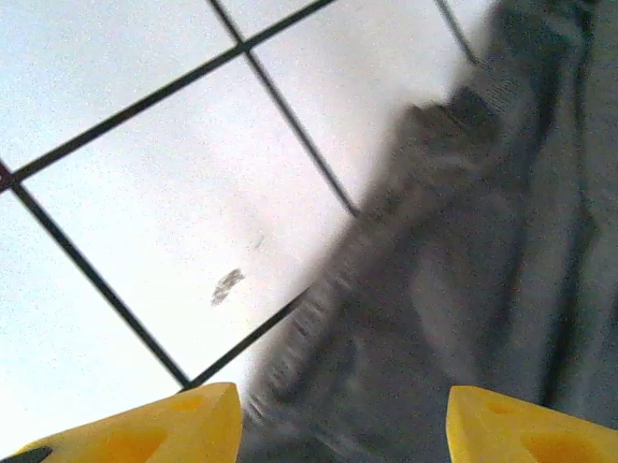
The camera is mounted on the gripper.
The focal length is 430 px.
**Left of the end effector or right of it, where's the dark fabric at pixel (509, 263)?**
right

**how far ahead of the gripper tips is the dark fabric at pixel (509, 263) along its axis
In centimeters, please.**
around 13.1 cm

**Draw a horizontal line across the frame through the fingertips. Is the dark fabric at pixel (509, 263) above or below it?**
above

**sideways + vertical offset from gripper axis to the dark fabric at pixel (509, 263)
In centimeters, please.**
8.9 cm to the right, then 3.4 cm down

